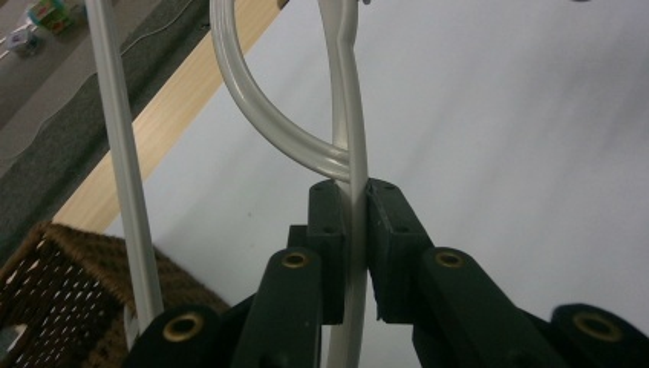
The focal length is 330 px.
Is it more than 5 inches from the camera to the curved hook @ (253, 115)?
no
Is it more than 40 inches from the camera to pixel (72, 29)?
yes
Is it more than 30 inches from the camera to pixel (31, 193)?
yes
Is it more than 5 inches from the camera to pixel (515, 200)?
yes
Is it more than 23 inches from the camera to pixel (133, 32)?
yes
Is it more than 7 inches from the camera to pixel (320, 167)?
no
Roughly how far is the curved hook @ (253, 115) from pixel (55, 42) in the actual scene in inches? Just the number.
79.6
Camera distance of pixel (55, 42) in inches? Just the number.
61.1
